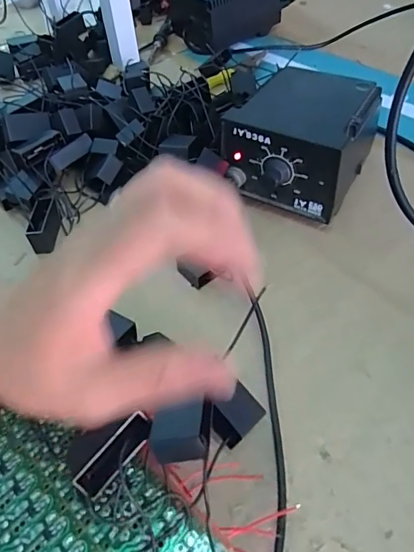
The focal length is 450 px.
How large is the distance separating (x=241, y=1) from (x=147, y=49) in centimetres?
16.2

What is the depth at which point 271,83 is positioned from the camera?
440mm

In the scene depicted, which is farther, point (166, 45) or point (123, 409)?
point (166, 45)

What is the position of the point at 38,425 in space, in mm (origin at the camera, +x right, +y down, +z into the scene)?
(-109, 92, 306)

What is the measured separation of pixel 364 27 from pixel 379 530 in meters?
0.605

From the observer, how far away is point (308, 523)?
292mm

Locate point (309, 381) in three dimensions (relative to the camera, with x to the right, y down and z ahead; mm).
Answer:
(71, 70, 338)

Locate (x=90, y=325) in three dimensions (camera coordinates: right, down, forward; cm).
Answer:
(-4.6, 1.8, 18.3)

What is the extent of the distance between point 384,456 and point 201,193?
22.6 cm

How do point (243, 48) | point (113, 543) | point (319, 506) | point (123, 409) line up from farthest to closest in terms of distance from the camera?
point (243, 48)
point (319, 506)
point (113, 543)
point (123, 409)

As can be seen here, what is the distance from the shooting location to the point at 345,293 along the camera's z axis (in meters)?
0.380

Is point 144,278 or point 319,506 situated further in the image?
point 319,506

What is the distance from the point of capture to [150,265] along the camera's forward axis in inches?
6.62

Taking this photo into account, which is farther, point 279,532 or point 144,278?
point 279,532

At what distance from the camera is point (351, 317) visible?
369 millimetres

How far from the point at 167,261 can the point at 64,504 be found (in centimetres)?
18.4

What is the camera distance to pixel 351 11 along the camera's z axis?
783 millimetres

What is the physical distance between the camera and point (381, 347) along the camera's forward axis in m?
0.355

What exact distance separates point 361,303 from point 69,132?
1.064 feet

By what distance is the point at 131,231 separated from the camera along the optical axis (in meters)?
0.172

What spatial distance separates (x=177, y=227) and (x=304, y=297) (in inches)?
9.11

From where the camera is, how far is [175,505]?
0.277 m

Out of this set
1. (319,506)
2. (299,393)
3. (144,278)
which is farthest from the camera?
(299,393)
